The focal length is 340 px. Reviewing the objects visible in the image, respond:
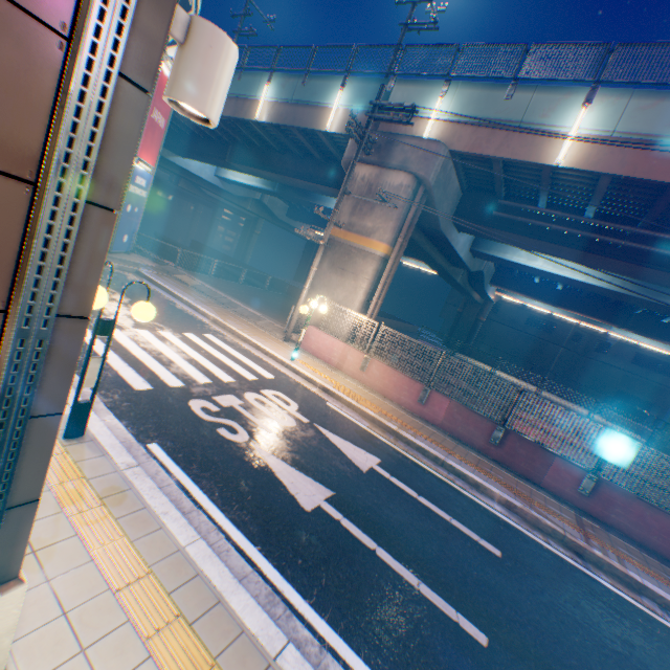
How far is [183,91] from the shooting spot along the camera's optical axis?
1738 mm

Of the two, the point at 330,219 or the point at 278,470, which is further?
the point at 330,219

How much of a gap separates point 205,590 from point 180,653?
545mm

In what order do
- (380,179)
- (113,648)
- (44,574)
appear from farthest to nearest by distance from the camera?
1. (380,179)
2. (44,574)
3. (113,648)

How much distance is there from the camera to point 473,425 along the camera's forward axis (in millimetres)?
10062

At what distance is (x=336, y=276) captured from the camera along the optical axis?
47.5ft

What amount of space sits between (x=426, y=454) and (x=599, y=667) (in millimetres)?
4543

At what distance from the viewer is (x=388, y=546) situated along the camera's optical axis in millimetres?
5066

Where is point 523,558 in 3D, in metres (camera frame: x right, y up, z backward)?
(3.46, -4.09, -6.14)

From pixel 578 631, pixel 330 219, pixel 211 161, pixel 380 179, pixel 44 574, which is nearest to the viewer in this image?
pixel 44 574

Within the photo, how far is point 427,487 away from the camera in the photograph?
7266 millimetres

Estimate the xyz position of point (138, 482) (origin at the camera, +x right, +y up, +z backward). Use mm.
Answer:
(-2424, -1816, -4137)

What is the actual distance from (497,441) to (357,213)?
10015mm

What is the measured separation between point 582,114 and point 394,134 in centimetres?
625

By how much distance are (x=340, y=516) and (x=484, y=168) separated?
14.4m

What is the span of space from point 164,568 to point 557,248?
1682 centimetres

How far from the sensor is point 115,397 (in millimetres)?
5988

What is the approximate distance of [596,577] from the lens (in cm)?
647

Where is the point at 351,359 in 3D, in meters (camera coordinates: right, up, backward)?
(0.59, -0.90, -12.23)

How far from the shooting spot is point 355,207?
14117mm

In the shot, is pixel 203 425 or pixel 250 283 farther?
pixel 250 283

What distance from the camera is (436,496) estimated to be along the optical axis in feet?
23.0

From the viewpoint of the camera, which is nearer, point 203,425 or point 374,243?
point 203,425
